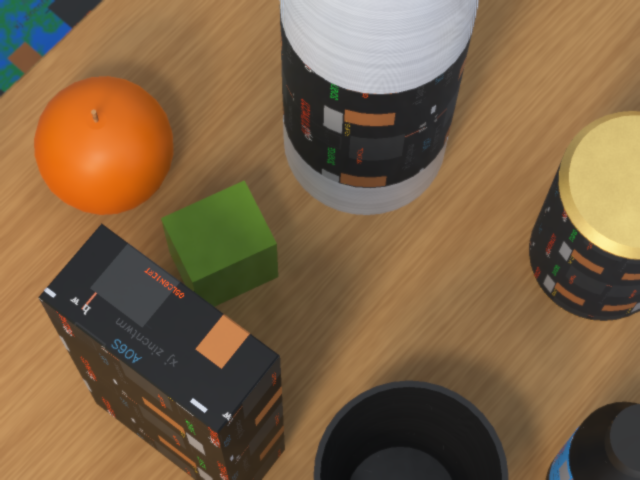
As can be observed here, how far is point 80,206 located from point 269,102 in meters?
0.125

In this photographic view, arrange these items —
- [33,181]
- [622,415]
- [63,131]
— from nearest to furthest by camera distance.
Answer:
[622,415], [63,131], [33,181]

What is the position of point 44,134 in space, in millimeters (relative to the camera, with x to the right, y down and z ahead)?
(-139, -53, 783)

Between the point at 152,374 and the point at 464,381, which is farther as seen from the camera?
the point at 464,381

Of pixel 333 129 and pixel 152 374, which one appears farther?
pixel 333 129

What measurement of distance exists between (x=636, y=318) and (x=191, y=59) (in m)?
0.279

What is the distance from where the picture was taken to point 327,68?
26.54 inches

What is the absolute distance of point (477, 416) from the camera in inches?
28.20

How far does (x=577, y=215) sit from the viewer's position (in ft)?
2.346

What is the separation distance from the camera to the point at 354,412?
724 mm

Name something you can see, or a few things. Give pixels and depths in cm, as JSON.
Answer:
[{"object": "box", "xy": [168, 362], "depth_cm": 61.0}]

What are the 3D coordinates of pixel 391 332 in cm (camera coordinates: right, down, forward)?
(3.7, 4.8, 80.9)

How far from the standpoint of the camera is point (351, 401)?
0.718 m

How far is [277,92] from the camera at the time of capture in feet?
2.798

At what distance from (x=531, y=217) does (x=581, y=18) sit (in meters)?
0.123

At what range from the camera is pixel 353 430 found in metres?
0.740

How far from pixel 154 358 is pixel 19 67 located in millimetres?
1108

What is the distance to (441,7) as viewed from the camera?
2.031 feet
